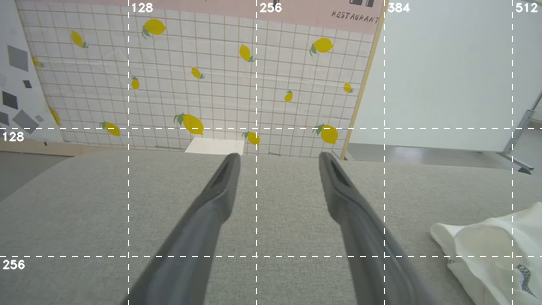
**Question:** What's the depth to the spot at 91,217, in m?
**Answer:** Roughly 0.246 meters.

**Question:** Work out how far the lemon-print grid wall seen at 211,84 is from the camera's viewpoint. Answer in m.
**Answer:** Maybe 0.815 meters.

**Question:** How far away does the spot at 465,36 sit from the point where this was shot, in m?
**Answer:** 0.938 meters.

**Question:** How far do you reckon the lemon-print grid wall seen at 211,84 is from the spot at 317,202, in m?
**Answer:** Close to 0.674 meters.

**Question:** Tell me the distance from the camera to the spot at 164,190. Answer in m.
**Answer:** About 0.301 meters from the camera.

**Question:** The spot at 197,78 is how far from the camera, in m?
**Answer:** Close to 0.799 meters.

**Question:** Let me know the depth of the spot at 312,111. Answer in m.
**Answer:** That's 0.883 meters.

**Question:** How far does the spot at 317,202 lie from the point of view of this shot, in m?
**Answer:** Its depth is about 0.298 meters.

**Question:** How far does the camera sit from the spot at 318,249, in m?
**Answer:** The spot at 318,249 sits about 0.229 meters away.

